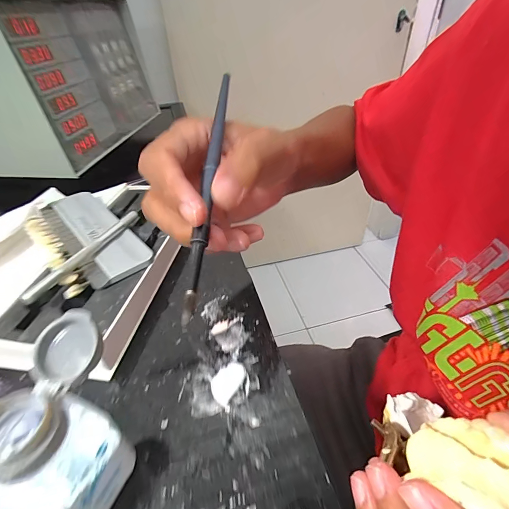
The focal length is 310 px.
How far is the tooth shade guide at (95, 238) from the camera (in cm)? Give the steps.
Edge pixels: (21, 299), (138, 212)
True size ≈ 12.7 cm
Size in pixels = √((138 - 21)² + (299 - 212)²) = 146 px
Distance from the camera = focal length · true size / size in pixels = 310 · 12.7 / 146 = 27.0 cm
